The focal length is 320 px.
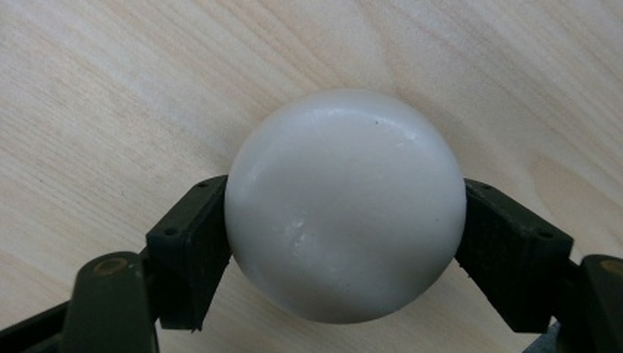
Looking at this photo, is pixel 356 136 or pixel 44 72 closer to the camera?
pixel 356 136

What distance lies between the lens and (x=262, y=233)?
7.3cm

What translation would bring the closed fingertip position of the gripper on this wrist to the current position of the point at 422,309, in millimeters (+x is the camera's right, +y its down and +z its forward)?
(37, 48, 18)

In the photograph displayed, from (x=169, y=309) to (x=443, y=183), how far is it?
66 millimetres

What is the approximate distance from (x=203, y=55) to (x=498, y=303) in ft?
0.36

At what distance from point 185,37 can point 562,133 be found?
0.13 metres

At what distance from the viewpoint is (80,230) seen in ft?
0.40

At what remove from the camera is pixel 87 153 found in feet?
0.37

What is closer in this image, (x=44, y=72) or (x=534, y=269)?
(x=534, y=269)

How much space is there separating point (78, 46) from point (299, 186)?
93mm

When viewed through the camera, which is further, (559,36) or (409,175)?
(559,36)

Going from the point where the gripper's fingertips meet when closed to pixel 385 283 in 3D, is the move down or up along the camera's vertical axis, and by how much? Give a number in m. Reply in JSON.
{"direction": "down", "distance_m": 0.018}

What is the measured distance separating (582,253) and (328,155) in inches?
4.77

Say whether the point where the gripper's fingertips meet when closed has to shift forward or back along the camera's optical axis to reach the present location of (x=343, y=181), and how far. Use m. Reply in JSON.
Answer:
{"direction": "back", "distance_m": 0.043}

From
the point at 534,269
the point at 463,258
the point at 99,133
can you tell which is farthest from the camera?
the point at 99,133

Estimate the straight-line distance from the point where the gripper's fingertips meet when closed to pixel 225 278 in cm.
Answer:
5.6

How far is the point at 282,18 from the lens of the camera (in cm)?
10.3

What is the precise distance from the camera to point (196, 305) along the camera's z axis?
6.8 centimetres

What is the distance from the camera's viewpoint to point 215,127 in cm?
11.1

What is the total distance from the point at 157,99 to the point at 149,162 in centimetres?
2.3

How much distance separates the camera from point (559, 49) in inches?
4.14

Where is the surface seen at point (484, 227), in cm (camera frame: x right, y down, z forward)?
(4.3, 1.3, 7.8)

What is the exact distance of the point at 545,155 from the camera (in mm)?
114

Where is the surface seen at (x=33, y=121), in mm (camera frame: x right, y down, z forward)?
(-97, -19, 110)

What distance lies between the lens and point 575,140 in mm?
113

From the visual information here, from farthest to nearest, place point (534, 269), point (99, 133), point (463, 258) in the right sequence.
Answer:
1. point (99, 133)
2. point (463, 258)
3. point (534, 269)

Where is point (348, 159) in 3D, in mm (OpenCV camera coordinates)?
(8, -4, 69)
